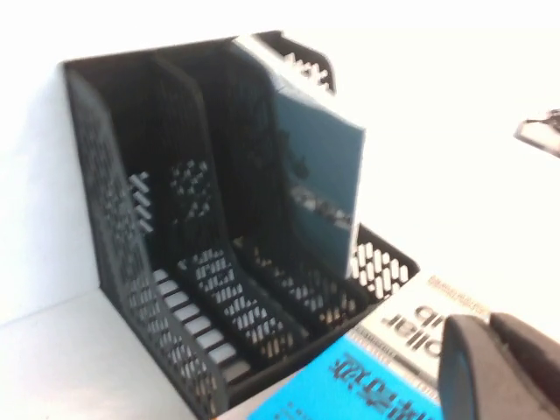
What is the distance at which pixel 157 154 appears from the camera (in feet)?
1.880

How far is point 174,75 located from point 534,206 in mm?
618

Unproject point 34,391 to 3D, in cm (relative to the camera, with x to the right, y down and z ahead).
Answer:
(-23.8, 17.4, 51.0)

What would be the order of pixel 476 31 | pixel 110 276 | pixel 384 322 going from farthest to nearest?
1. pixel 476 31
2. pixel 110 276
3. pixel 384 322

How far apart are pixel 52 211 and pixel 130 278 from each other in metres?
0.113

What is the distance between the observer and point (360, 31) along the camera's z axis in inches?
27.81

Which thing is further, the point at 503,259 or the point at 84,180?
the point at 503,259

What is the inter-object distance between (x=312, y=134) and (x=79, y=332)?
13.11 inches

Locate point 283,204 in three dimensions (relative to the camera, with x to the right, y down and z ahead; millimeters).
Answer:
(2, -9, 589)

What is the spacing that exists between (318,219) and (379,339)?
0.179 metres

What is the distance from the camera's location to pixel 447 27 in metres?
0.825

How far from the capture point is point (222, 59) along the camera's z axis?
562 millimetres

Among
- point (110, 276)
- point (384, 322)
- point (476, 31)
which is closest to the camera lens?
point (384, 322)

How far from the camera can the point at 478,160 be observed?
0.954 m

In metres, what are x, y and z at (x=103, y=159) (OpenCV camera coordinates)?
(-0.156, -0.046, 0.462)

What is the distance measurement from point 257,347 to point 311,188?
176mm

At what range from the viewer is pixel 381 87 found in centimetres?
79.3

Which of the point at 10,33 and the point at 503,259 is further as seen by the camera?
the point at 503,259

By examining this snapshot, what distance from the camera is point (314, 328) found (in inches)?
22.56

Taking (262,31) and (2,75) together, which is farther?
(262,31)

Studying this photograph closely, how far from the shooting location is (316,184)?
0.538 m

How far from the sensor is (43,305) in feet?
1.940
